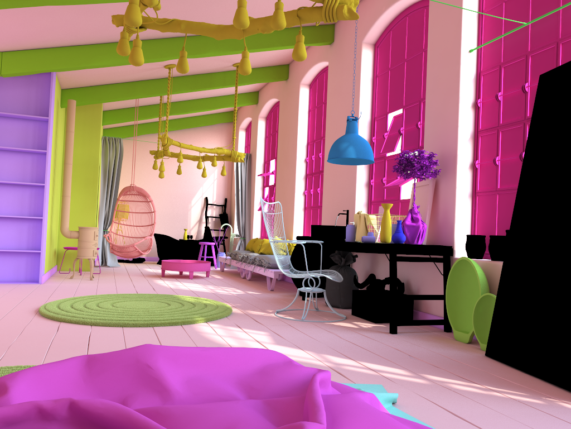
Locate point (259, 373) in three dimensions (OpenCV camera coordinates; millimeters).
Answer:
(-88, 510, 1650)

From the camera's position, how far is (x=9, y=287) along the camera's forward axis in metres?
6.45

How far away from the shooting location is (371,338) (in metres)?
4.24

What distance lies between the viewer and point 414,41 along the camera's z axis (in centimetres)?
595

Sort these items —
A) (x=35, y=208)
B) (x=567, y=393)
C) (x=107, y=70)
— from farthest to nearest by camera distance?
(x=107, y=70), (x=35, y=208), (x=567, y=393)

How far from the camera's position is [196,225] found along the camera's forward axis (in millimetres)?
13117

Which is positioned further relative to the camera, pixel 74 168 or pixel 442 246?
pixel 74 168

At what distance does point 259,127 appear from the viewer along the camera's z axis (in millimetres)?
11389

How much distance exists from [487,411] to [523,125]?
8.96 ft

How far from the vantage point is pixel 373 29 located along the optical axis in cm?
657

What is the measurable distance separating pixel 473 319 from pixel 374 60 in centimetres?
410

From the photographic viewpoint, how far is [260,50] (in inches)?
288

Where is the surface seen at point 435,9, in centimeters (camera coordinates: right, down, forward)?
(158, -223, 523)

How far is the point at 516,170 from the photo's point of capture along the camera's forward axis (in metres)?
4.35

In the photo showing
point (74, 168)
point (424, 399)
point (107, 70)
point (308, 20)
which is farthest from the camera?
point (74, 168)

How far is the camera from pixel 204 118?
1304 centimetres

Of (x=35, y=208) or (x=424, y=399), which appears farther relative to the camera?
(x=35, y=208)

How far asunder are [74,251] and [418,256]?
653 cm

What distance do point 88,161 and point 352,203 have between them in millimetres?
5255

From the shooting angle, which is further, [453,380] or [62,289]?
[62,289]

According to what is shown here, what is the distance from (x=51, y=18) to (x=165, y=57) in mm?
1610

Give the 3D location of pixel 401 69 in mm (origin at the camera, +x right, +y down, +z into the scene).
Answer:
(1455, -1882, 6188)

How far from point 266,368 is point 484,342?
9.45ft
